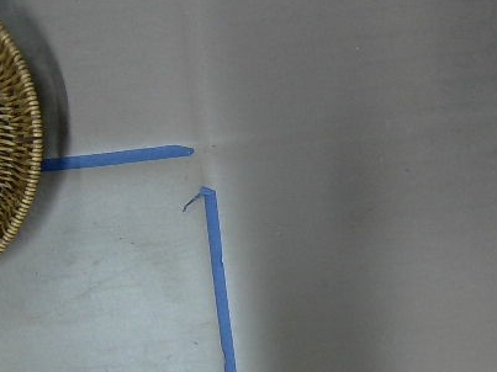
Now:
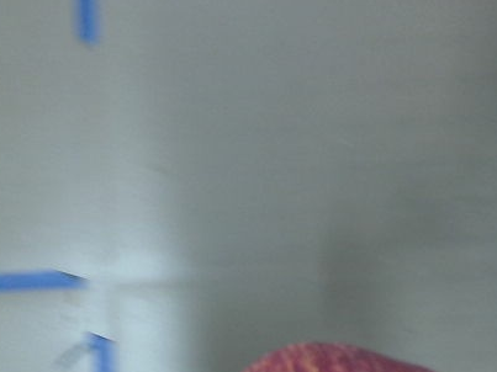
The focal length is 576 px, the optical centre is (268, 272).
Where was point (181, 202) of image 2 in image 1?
[261, 94]
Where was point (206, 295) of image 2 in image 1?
[278, 155]
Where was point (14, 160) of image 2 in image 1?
[149, 71]
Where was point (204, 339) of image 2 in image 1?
[278, 185]
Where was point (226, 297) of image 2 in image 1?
[291, 156]
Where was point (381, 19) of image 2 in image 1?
out of view
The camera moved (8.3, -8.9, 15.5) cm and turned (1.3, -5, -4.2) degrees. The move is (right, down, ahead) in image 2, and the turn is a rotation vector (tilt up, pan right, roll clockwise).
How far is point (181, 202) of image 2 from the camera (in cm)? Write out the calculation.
Same point in image 1: (261, 94)
Lens distortion: small
Without the rotation = (261, 94) rotated by (-1.3, 5, 4.2) degrees = (324, 109)
Parallax in x = 324 - 181 = 143 px
Pixels from centre = 324 - 268 = 56 px
Depth = (focal length * move right - pixels from centre * move ahead) / parallax = (576 * 8.3 - 56 * 15.5) / 143 = (4780.8 - 868) / 143 = 3912.8 / 143 = 27.4 cm
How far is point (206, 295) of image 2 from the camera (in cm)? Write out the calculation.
Same point in image 1: (278, 155)
Lens distortion: small
Without the rotation = (278, 155) rotated by (-1.3, 5, 4.2) degrees = (336, 171)
Parallax in x = 336 - 206 = 130 px
Pixels from centre = 336 - 268 = 68 px
Depth = (focal length * move right - pixels from centre * move ahead) / parallax = (576 * 8.3 - 68 * 15.5) / 130 = (4780.8 - 1054) / 130 = 3726.8 / 130 = 28.7 cm
